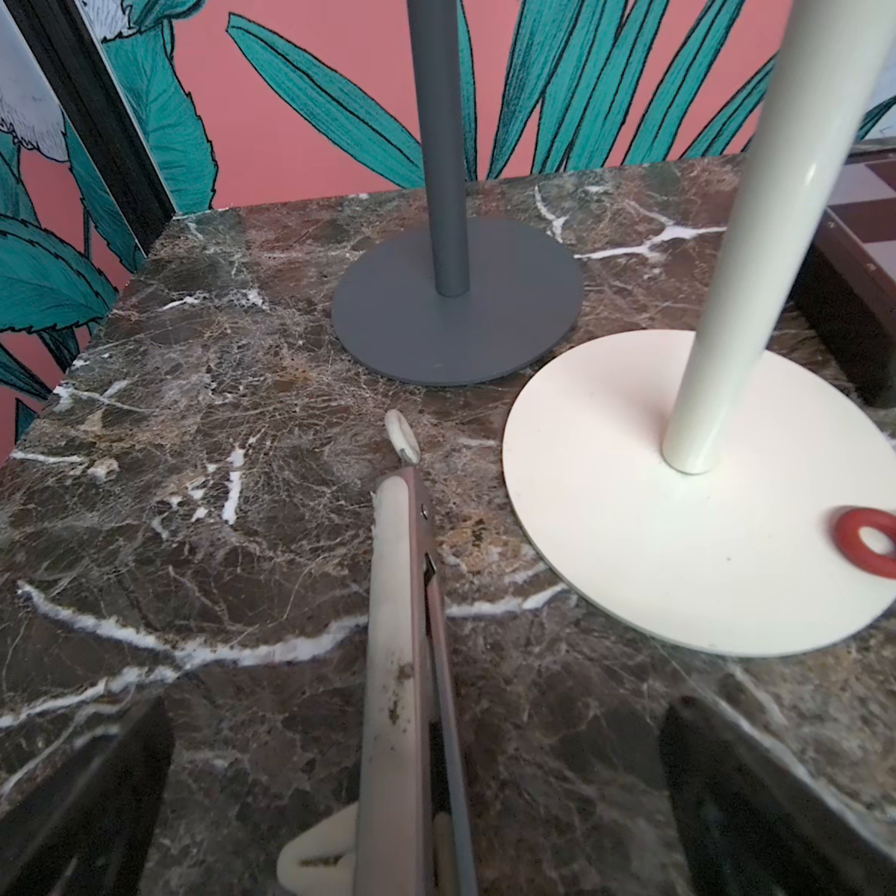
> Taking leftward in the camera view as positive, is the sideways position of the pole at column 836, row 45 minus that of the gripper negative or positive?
negative
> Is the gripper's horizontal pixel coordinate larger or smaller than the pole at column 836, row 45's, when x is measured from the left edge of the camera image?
smaller
